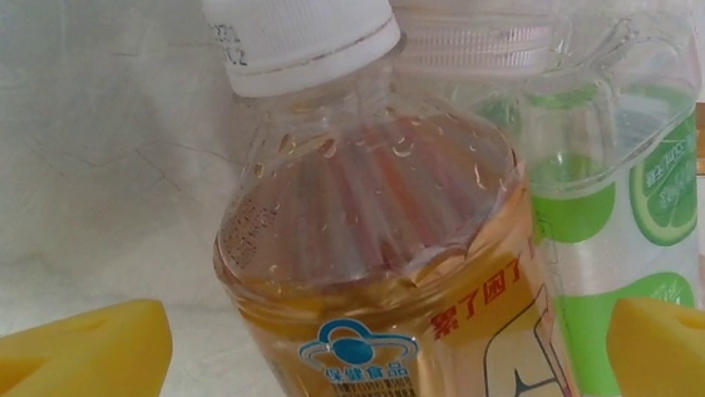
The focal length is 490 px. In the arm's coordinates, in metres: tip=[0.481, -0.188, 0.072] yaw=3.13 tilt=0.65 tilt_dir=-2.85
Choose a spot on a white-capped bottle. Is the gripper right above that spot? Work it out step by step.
White-capped bottle: pixel (380, 264)
Going straight down, the gripper lands at: (388, 325)
Gap right in the picture ≈ -0.010 m
Gap up in the picture ≈ 0.022 m
Picture right, in the arm's axes = (cos(yaw), sin(yaw)) = (cos(3.13), sin(3.13)) = (-1.000, 0.012)
Picture up, in the arm's axes = (-sin(yaw), cos(yaw)) = (-0.012, -1.000)
Move = gap right × picture right + gap up × picture up = -0.010 × (-1.000, 0.012) + 0.022 × (-0.012, -1.000) = (0.010, -0.022) m
Target = tip + move = (0.481, -0.188) + (0.010, -0.022) = (0.491, -0.210) m
Length of the move = √(0.010² + (-0.022)²) = 0.024 m
Lined up (within 0.02 m)? 0.024 ≥ 0.02, so no
